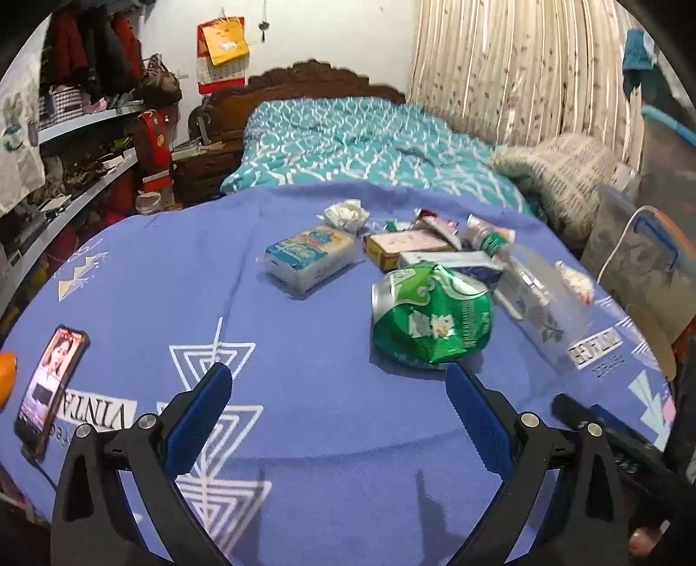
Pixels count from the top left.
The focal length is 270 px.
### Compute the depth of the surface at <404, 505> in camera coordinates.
The surface at <404, 505> sits about 13.3 cm away.

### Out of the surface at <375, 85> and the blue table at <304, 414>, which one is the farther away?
The surface at <375, 85> is deeper.

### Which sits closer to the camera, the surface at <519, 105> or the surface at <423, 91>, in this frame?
That would be the surface at <519, 105>.

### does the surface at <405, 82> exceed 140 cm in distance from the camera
yes

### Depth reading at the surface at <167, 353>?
I'd estimate 21.1 cm.

